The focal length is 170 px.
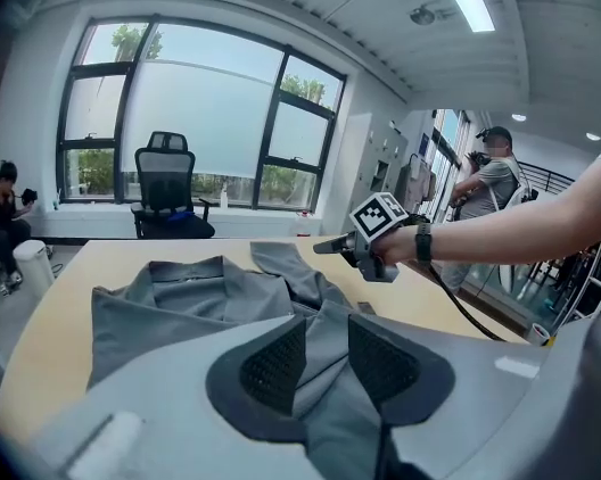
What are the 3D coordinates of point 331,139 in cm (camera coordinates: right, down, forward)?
(41.7, -143.5, 217.7)

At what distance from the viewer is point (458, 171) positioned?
14.809ft

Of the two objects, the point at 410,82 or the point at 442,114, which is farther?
the point at 442,114

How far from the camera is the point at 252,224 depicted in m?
2.034

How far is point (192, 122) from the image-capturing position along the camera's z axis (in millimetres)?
1521

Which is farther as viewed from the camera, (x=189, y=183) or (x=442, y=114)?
(x=442, y=114)

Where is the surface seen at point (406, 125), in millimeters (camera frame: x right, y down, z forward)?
(1849, -2056, 2328)

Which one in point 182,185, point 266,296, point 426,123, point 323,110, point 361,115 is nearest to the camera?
point 266,296

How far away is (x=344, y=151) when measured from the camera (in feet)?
6.387

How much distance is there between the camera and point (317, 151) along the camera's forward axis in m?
2.256

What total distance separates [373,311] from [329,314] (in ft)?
0.480

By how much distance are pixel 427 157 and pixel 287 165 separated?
3.623 meters

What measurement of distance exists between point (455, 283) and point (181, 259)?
1.529 m

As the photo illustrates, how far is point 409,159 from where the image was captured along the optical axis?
102.02 inches

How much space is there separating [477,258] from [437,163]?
18.139 feet

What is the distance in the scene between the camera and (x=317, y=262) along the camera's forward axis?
50.6 centimetres

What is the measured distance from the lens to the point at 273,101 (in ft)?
5.620

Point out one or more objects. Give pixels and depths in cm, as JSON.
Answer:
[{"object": "cloth", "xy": [324, 328], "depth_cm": 24.4}]
